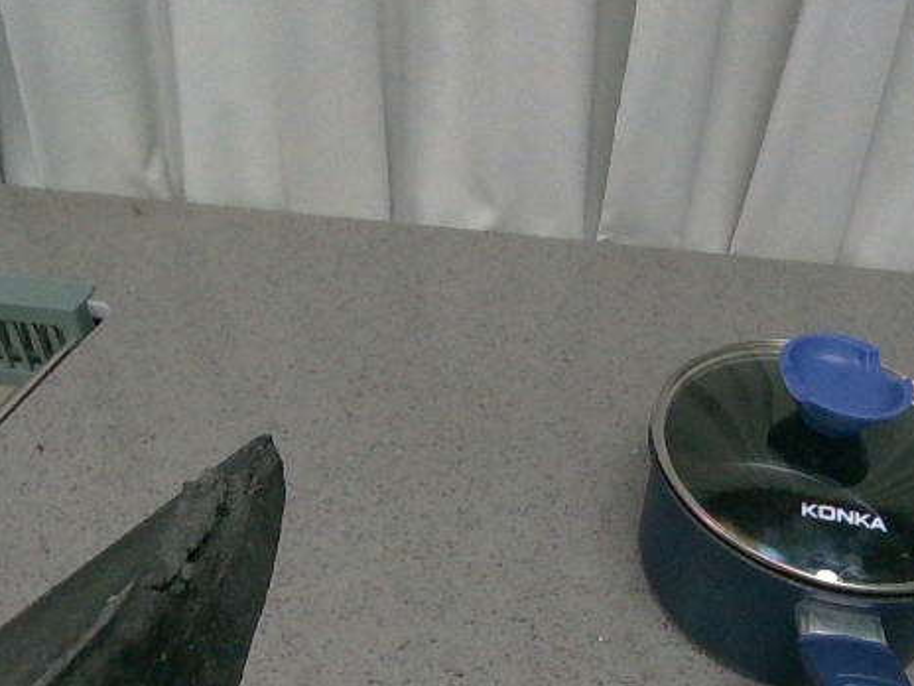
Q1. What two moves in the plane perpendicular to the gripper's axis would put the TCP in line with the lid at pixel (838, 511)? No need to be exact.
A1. right by 12 centimeters / down by 18 centimeters

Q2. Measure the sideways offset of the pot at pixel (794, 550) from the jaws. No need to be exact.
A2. right by 10 centimeters

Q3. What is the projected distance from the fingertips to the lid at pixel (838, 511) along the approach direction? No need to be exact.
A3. 18 centimeters

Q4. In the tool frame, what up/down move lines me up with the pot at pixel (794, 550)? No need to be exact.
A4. down by 18 centimeters

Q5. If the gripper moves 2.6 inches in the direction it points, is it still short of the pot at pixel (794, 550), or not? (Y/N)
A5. Y

